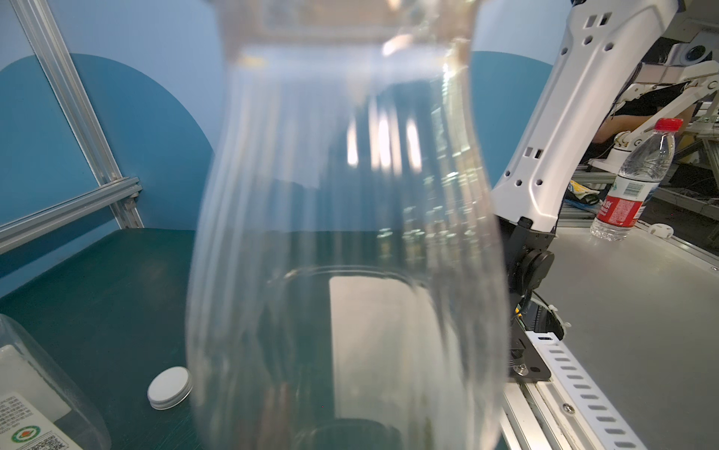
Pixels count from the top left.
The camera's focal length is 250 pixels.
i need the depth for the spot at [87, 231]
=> The spot at [87, 231] sits about 502 mm away.
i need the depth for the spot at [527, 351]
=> The spot at [527, 351] sits about 307 mm away.
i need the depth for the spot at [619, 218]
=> The spot at [619, 218] sits about 541 mm away.
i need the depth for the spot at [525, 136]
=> The spot at [525, 136] sits about 258 mm away.
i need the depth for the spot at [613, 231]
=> The spot at [613, 231] sits about 555 mm away.
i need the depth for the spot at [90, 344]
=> The spot at [90, 344] sits about 309 mm away.
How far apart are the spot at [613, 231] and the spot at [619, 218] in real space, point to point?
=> Looks like 29 mm.
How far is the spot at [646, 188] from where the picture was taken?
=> About 505 mm.
